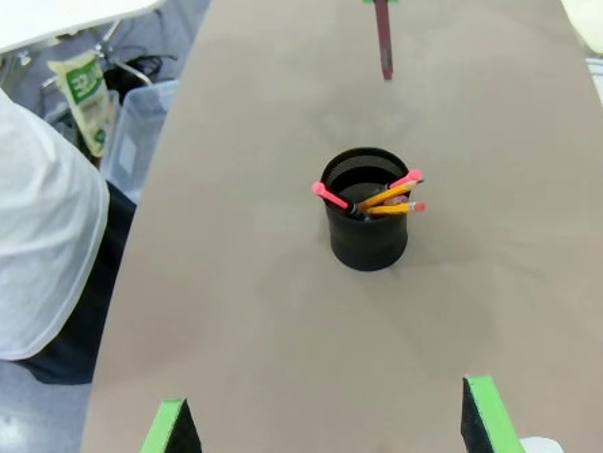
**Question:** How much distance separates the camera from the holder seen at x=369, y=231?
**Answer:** 43.9cm

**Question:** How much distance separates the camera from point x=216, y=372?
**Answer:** 47.3cm

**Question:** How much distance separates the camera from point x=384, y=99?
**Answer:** 61.9cm

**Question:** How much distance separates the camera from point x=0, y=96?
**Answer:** 56.0cm

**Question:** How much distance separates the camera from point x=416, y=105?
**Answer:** 60.8cm

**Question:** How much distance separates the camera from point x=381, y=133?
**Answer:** 59.3cm

